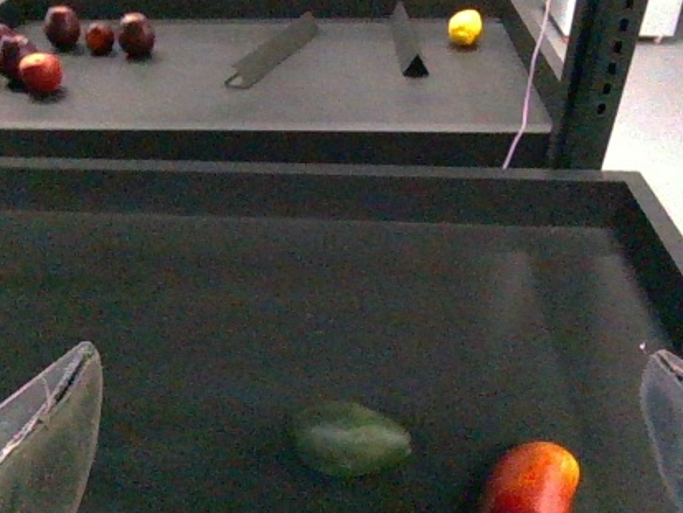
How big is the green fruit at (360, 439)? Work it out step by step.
Real span ≈ 9.3 cm
Endpoints: (294, 439), (409, 439)
Span in pixels = 409 − 294 = 115 px
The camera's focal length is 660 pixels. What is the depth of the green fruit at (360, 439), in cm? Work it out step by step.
Distance = focal length × real span ÷ span in pixels = 660 × 9.3 ÷ 115 = 53.4 cm
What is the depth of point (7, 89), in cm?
122.6
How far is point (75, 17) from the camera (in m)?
1.44
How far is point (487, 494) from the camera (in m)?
0.48
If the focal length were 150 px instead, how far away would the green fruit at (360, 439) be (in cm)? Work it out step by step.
Distance = focal length × real span ÷ span in pixels = 150 × 9.3 ÷ 115 = 12.1 cm
